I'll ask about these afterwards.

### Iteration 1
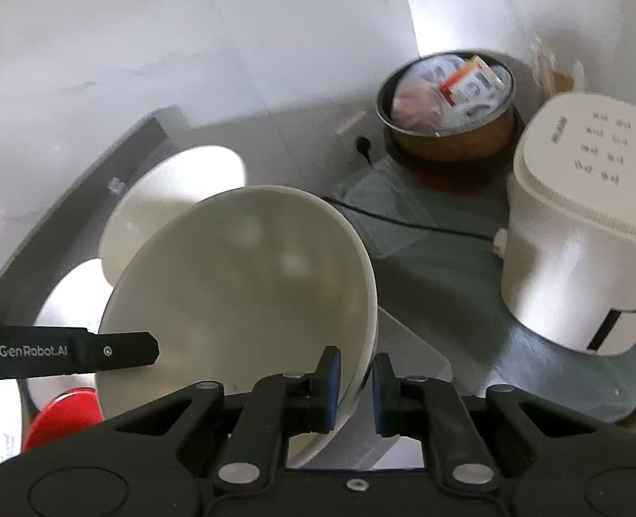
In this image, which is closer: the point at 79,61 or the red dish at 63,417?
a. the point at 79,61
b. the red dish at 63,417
b. the red dish at 63,417

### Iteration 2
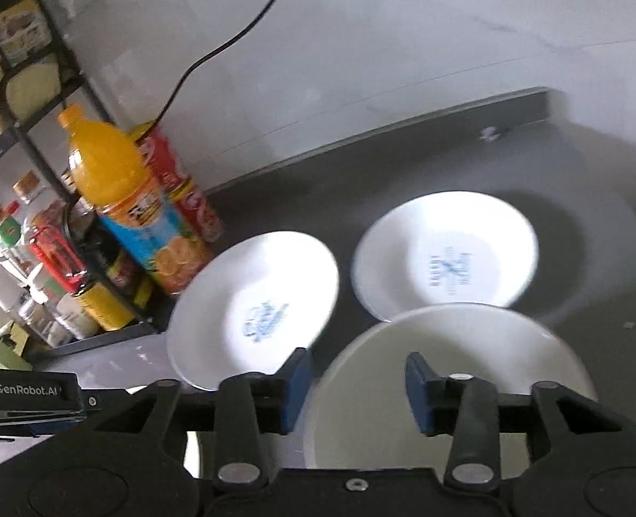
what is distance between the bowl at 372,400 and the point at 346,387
2.4 centimetres
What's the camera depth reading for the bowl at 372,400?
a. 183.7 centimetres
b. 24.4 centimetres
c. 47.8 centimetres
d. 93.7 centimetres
b. 24.4 centimetres

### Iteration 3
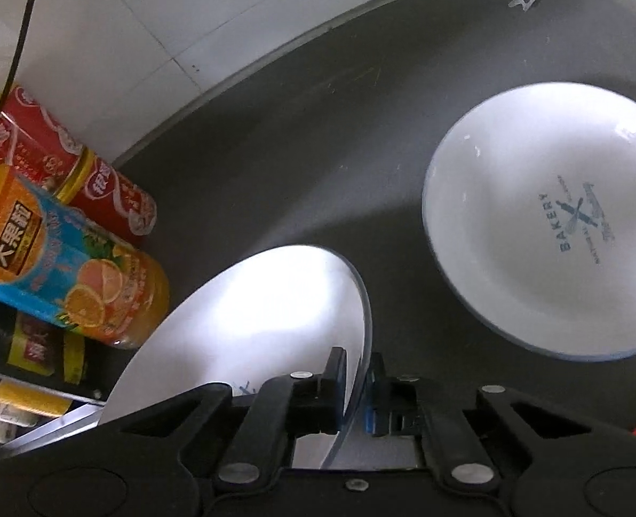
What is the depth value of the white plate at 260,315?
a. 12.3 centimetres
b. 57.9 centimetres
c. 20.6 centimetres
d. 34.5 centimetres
c. 20.6 centimetres
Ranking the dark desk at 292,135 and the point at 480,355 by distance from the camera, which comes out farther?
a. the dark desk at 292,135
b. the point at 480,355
a. the dark desk at 292,135
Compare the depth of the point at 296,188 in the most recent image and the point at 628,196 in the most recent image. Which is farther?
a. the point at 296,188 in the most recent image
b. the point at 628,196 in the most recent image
a. the point at 296,188 in the most recent image
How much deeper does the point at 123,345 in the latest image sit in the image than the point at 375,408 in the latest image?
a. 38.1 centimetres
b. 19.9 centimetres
b. 19.9 centimetres

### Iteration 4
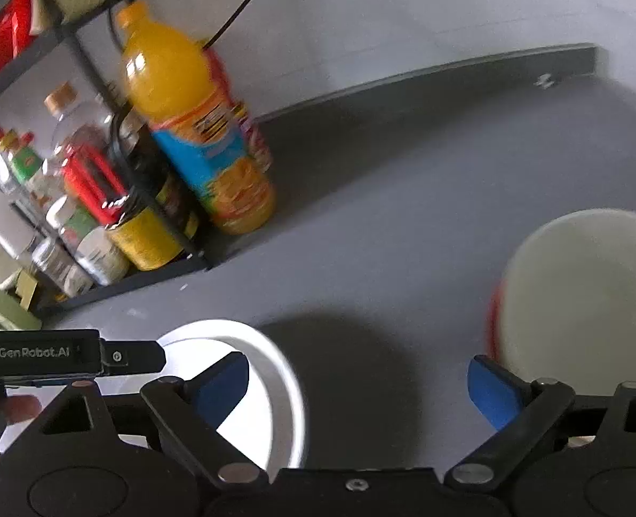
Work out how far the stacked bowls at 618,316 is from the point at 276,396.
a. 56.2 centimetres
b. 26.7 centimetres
b. 26.7 centimetres
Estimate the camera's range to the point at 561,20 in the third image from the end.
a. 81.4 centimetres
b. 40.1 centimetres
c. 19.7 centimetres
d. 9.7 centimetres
b. 40.1 centimetres
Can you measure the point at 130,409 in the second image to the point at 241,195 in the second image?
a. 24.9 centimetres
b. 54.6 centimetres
b. 54.6 centimetres
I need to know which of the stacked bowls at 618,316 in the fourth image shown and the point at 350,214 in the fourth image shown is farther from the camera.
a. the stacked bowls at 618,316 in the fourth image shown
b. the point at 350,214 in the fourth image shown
b. the point at 350,214 in the fourth image shown
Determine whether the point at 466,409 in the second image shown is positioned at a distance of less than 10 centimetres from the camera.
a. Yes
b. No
a. Yes
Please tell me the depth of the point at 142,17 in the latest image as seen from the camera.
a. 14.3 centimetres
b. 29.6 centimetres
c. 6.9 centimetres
b. 29.6 centimetres
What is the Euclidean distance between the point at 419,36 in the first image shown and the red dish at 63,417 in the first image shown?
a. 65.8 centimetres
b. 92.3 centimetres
b. 92.3 centimetres
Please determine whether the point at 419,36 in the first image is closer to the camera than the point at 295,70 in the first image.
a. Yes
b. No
b. No
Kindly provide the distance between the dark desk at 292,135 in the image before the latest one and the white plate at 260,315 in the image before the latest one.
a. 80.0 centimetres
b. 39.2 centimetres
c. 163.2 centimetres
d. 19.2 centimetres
d. 19.2 centimetres
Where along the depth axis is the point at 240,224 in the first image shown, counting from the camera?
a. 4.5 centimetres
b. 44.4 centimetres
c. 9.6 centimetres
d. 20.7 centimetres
d. 20.7 centimetres
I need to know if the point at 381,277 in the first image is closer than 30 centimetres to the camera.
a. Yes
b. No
b. No
